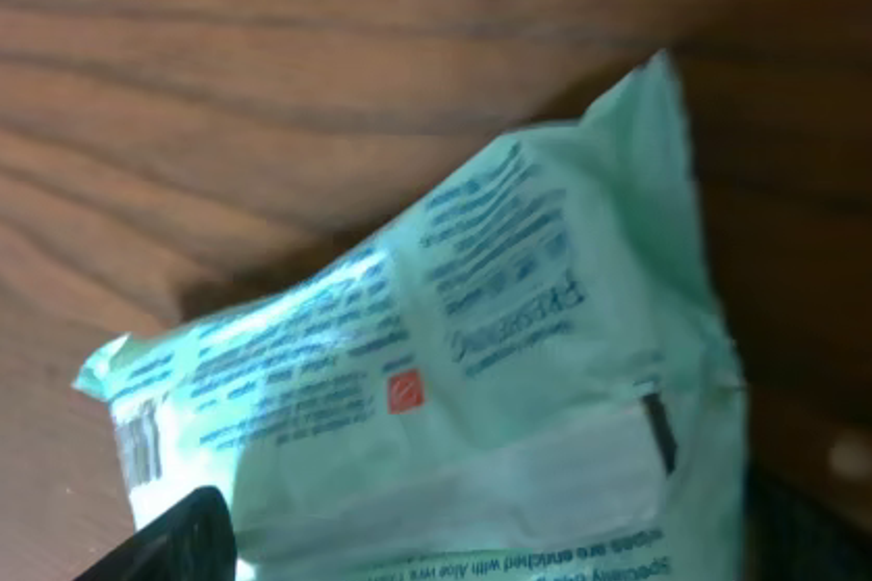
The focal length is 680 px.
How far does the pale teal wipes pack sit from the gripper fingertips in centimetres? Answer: approx 2.3cm
